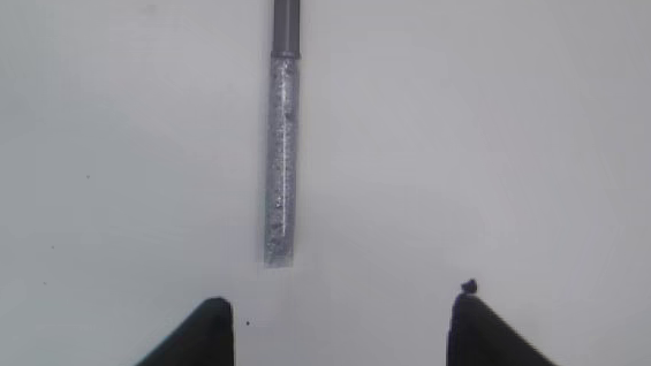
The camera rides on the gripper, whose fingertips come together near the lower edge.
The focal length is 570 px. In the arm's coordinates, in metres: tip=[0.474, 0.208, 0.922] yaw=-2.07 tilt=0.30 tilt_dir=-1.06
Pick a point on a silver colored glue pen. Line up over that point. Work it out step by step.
Silver colored glue pen: pixel (286, 43)
Going straight down, the gripper lands at: (287, 228)
Offset right in the image: about -0.001 m
Offset up in the image: about 0.085 m
Image right, in the arm's axes = (cos(yaw), sin(yaw)) = (cos(-2.07), sin(-2.07)) = (-0.479, -0.878)
Image up, in the arm's axes = (-sin(yaw), cos(yaw)) = (0.878, -0.479)
Move = offset right * image right + offset up * image up = -0.001 * (-0.479, -0.878) + 0.085 * (0.878, -0.479) = (0.075, -0.040) m
Goal = tip + move = (0.474, 0.208) + (0.075, -0.040) = (0.549, 0.168) m
Distance to move = sqrt(0.075^2 + (-0.040)^2) = 0.085 m
Lined up before moving (within 0.02 m)? 0.085 >= 0.02, so no
